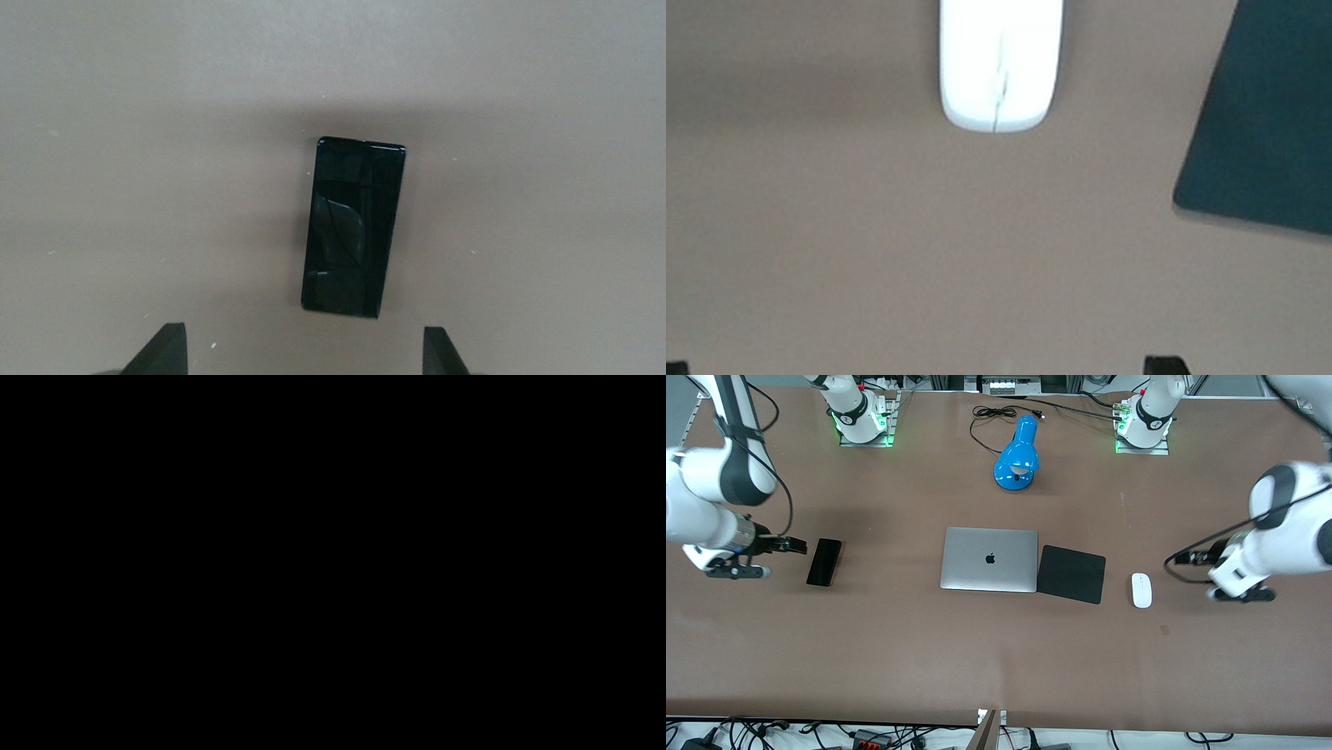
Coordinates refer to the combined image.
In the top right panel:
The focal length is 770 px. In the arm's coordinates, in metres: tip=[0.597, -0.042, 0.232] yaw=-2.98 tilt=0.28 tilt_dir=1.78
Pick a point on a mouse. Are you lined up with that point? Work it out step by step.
Mouse: at (1004, 16)
Spot straight below the gripper: (941, 42)
Offset right in the picture ≈ 0.031 m
Offset up in the picture ≈ 0.012 m
Picture right, in the arm's axes = (cos(yaw), sin(yaw)) = (cos(-2.98), sin(-2.98)) = (-0.987, -0.161)
Picture up, in the arm's axes = (-sin(yaw), cos(yaw)) = (0.161, -0.987)
Move = offset right × picture right + offset up × picture up = 0.031 × (-0.987, -0.161) + 0.012 × (0.161, -0.987) = (-0.029, -0.017) m
New position = tip + move = (0.597, -0.042) + (-0.029, -0.017) = (0.568, -0.059) m
Distance to move = √((-0.029)² + (-0.017)²) = 0.034 m
Lined up (within 0.02 m)? 0.034 ≥ 0.02, so no
